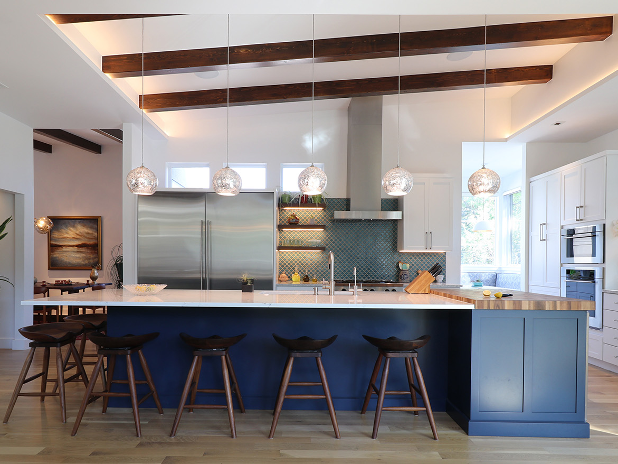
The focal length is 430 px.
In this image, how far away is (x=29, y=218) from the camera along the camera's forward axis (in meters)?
5.73

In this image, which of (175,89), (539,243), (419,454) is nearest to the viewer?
(419,454)

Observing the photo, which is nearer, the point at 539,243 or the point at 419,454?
the point at 419,454

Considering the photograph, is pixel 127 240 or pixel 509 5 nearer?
pixel 509 5

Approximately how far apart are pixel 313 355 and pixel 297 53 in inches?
116

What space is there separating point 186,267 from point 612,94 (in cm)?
518

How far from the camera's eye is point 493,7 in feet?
9.84

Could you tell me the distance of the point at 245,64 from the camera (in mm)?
4353

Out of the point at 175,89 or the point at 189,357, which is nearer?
the point at 189,357

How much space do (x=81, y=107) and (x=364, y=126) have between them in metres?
3.62

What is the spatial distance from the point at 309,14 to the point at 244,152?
10.4 feet

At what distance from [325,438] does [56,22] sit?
3703mm

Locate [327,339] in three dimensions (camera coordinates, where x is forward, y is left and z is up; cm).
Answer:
(320, -13, -79)

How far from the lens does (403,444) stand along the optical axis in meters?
2.94

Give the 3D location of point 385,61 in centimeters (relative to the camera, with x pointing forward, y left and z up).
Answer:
(514, -89, 200)

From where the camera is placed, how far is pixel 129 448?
2.77 metres

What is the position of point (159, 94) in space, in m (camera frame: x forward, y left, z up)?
(5.43, 1.90, 1.74)

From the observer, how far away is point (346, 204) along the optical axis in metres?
6.44

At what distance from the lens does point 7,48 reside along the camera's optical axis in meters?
3.41

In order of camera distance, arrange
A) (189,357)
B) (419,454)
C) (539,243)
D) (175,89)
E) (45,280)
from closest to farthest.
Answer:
1. (419,454)
2. (189,357)
3. (175,89)
4. (539,243)
5. (45,280)

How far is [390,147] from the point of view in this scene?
21.6ft

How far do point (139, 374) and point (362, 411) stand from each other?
6.04ft

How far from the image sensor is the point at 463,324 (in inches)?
131
